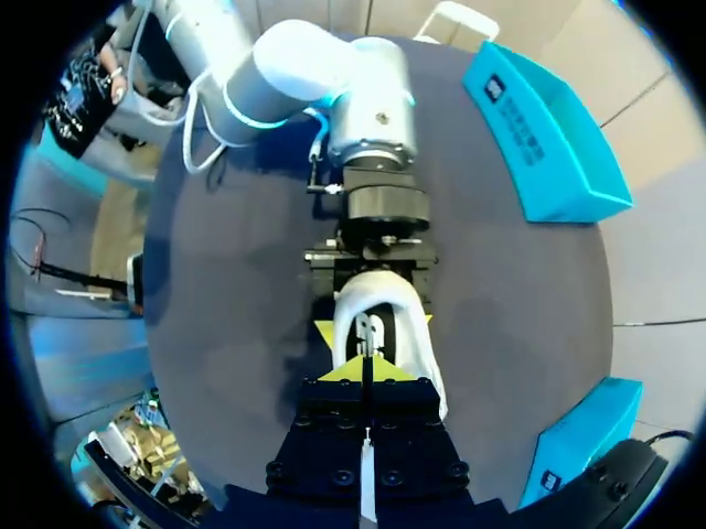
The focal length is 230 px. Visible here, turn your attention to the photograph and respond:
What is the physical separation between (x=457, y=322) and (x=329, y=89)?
0.311 metres

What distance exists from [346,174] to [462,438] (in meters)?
0.377

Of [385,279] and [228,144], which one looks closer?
[385,279]

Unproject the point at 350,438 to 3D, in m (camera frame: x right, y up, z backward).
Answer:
(-0.006, -0.055, -0.062)

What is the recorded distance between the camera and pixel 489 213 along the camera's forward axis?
12.45 inches

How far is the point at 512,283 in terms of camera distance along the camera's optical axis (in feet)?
0.996

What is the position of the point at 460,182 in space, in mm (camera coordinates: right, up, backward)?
(141, 136, -318)

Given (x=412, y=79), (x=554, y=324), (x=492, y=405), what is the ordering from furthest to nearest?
(x=412, y=79) > (x=554, y=324) > (x=492, y=405)

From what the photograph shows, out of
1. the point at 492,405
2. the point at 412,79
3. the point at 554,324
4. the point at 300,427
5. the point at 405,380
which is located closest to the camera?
the point at 300,427

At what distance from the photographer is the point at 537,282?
12.23 inches

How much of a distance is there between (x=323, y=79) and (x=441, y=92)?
0.333 m

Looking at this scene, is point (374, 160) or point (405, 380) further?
point (374, 160)

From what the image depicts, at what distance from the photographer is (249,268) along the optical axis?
26.5 centimetres

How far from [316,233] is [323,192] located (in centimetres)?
7.1

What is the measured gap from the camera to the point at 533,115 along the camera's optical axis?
9.22 inches

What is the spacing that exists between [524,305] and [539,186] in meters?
0.190

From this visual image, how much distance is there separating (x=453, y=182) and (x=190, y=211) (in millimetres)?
402

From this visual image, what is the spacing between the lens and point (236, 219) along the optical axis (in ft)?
0.892

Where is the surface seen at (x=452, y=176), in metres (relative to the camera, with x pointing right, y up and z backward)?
(0.129, 0.144, -0.318)

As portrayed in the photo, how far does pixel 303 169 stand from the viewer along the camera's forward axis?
29.3cm

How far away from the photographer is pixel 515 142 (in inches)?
11.68

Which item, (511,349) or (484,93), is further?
(484,93)

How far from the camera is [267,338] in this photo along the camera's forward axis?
10.05 inches
